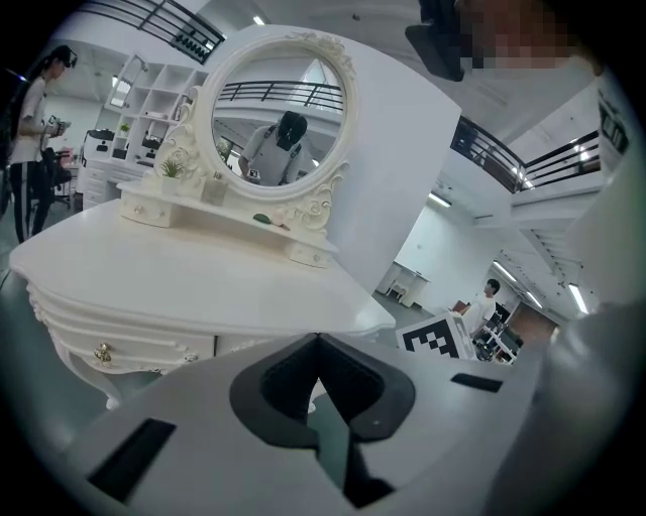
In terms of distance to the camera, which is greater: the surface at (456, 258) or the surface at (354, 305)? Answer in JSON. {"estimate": "surface at (456, 258)"}
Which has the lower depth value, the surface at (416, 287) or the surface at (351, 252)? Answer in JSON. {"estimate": "surface at (351, 252)"}
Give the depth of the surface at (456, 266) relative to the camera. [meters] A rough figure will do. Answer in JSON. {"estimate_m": 2.9}
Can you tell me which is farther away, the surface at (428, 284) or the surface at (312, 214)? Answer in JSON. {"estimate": "surface at (428, 284)"}
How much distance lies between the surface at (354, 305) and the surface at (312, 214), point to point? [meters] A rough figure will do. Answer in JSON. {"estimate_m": 0.4}
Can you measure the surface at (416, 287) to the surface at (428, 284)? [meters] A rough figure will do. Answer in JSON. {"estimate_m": 0.4}
